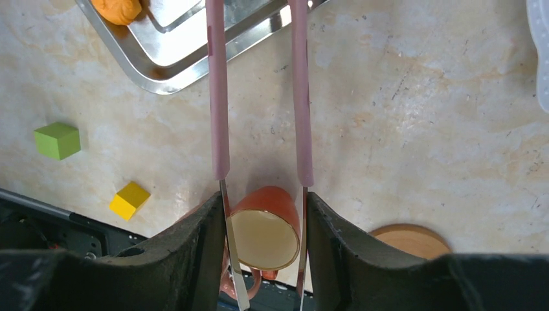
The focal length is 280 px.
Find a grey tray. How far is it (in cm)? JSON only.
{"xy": [156, 46], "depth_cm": 22.5}
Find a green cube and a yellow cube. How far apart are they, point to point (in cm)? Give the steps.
Green cube: at (56, 136), depth ~ 26.2 cm
Yellow cube: at (130, 197), depth ~ 28.2 cm
Offset in the image plane ~ 8.6 cm
Depth offset = 28.2 - 26.2 = 2.0 cm
Distance = sqrt(offset in the image plane**2 + depth offset**2) = sqrt(8.6**2 + 2.0**2) = 8.8 cm
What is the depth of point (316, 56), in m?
0.205
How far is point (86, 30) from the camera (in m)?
0.232
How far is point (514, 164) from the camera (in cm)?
21.1
